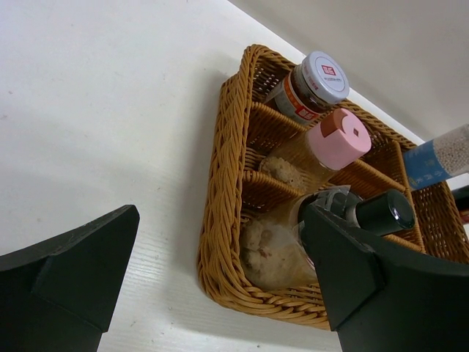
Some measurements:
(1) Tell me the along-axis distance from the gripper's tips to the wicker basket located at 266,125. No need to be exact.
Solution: 158 mm
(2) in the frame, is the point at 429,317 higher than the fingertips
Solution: no
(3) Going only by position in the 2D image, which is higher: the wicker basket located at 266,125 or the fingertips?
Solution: the wicker basket located at 266,125
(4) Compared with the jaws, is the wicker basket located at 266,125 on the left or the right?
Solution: right
